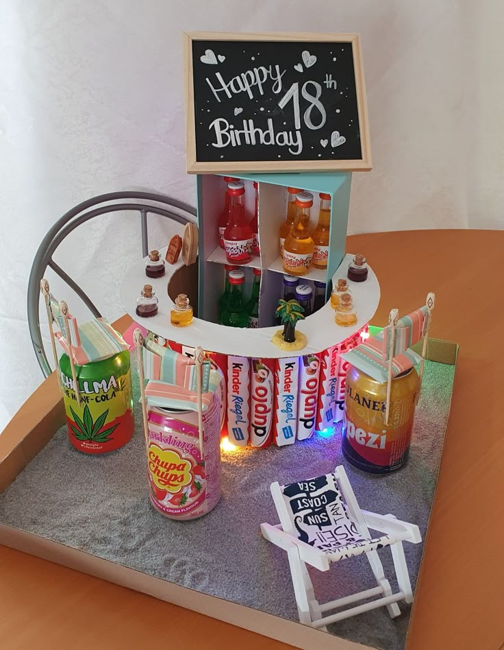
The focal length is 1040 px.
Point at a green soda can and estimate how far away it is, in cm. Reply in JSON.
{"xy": [99, 403], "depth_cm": 99.4}
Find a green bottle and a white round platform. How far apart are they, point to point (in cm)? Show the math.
Green bottle: at (254, 301), depth ≈ 115.5 cm
White round platform: at (247, 336), depth ≈ 99.4 cm
Difference in the image plane ≈ 3.8 cm
Depth difference = 115.5 − 99.4 = 16.1 cm
Total distance = √(difference in the image plane² + depth difference²) = √(3.8² + 16.1²) = 16.5 cm
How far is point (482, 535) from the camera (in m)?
0.944
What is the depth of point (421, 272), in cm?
132.1
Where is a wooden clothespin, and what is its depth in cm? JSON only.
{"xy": [142, 380], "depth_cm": 92.7}
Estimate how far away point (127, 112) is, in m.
1.294
